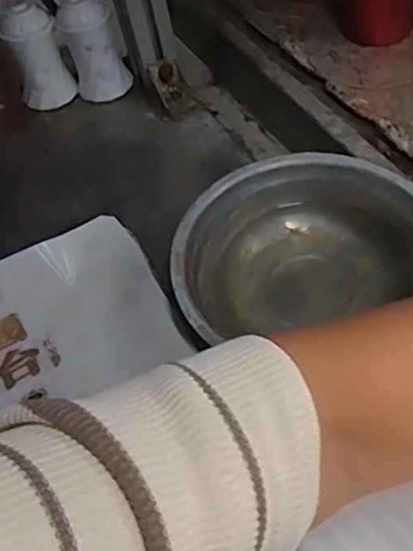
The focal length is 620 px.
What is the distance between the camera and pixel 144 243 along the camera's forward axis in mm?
548

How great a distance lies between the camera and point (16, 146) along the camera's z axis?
0.720 metres

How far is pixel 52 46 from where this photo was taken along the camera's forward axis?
2.081 ft

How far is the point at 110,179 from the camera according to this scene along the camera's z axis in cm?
63.1

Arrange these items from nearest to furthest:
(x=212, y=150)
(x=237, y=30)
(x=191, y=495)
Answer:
(x=191, y=495) < (x=212, y=150) < (x=237, y=30)

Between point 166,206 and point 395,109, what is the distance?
23.2cm

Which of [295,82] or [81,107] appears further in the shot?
[81,107]

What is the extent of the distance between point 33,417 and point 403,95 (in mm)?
485

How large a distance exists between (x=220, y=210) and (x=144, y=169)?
0.136 m

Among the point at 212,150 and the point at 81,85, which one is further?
the point at 81,85

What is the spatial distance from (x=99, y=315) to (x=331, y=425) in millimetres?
313

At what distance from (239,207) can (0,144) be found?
350 millimetres

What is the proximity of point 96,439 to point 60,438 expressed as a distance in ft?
0.042

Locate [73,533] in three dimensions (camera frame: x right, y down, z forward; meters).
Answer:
(-0.038, 0.073, 0.184)

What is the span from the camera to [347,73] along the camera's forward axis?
0.604 m

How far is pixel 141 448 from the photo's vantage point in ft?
0.665

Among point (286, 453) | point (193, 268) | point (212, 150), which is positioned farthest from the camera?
point (212, 150)

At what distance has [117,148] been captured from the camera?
636mm

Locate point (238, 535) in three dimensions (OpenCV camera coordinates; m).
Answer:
(0.011, 0.085, 0.207)

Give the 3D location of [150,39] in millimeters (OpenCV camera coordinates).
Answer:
(-55, -235, 615)

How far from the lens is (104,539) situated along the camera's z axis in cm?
18.7

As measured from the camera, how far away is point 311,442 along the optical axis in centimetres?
22.8

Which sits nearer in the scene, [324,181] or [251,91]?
[324,181]
